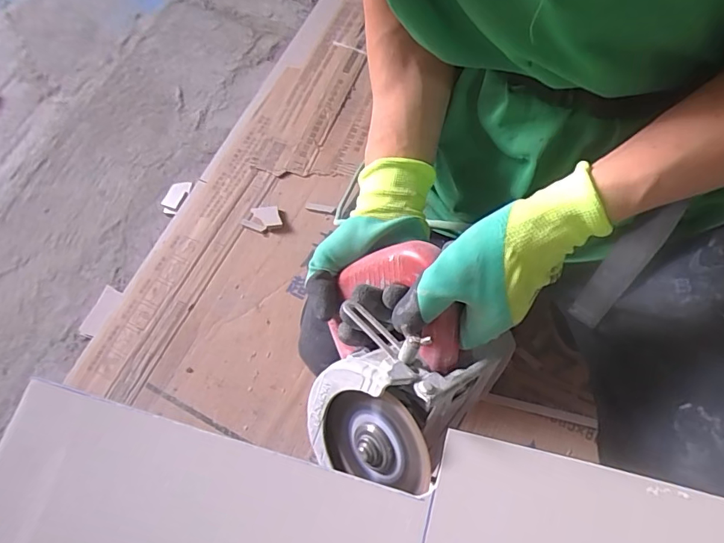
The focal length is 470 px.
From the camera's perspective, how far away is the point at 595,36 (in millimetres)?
267

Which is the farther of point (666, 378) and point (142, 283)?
point (142, 283)

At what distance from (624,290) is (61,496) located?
1.522 ft

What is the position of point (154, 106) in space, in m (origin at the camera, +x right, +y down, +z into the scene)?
(-0.409, -0.325, 0.915)

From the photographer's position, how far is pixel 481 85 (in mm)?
406

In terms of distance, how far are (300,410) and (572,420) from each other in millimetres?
388

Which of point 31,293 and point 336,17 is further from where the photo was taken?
point 336,17

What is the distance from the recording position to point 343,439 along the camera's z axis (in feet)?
1.176

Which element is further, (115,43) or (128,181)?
(115,43)

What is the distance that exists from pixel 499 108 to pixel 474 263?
16.5cm

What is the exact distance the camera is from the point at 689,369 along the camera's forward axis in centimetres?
35.7

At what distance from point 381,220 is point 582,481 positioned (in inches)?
9.39

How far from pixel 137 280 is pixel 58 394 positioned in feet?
1.521

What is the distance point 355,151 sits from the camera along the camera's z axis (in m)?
0.821

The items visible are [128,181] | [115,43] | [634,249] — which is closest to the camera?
[634,249]

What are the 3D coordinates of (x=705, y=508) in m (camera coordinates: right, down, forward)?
(0.209, 0.144, 0.284)

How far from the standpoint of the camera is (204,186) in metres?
0.823

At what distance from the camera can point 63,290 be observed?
808 mm

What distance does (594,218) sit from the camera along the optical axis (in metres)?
0.292

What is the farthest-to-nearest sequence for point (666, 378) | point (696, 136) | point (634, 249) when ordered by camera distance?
1. point (634, 249)
2. point (666, 378)
3. point (696, 136)

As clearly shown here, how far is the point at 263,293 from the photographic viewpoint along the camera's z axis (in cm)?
75.4

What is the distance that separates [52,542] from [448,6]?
42.6 centimetres

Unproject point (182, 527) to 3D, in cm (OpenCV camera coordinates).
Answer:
(-11.7, 16.6, 30.2)
